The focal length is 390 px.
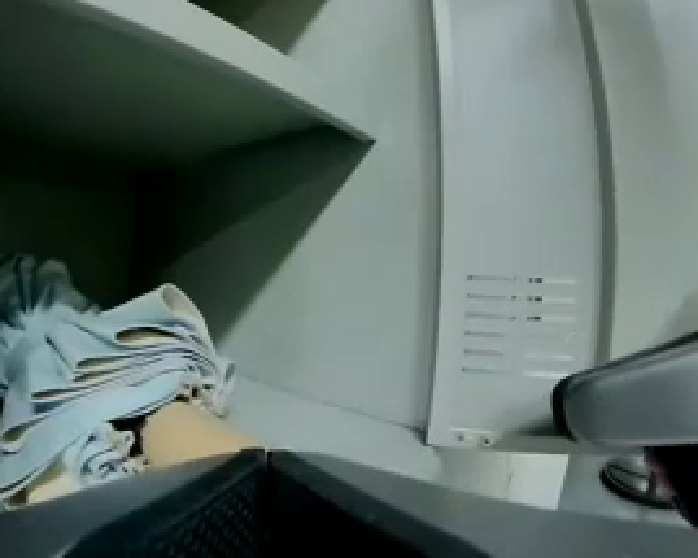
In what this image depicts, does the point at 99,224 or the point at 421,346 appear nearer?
the point at 421,346

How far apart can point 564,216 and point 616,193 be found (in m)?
0.033

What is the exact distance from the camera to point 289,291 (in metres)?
0.305

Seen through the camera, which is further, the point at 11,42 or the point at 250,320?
the point at 250,320

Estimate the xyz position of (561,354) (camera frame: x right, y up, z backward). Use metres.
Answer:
(0.125, -0.043, -0.224)

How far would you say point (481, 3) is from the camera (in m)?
0.230

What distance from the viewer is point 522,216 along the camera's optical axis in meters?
0.230

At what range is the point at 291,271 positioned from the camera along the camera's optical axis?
0.304 metres

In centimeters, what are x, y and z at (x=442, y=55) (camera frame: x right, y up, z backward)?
(6.3, 13.8, -22.9)

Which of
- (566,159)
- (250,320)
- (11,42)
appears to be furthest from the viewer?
(250,320)

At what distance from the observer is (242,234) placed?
333mm

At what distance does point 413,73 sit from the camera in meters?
0.250

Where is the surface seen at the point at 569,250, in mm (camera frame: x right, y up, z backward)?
(129, 16, -223)

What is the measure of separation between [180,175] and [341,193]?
214mm

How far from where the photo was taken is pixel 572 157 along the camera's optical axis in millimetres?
221

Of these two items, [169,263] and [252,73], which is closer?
[252,73]

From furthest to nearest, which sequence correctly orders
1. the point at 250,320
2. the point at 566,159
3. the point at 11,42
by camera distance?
the point at 250,320 > the point at 566,159 > the point at 11,42

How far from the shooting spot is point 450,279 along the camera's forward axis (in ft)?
0.789

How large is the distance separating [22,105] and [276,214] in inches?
8.15

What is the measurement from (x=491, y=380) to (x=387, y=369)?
0.066 meters

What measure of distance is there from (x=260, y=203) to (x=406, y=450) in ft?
0.723

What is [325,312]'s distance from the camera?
0.287 meters

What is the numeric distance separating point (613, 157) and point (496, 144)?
0.069 meters
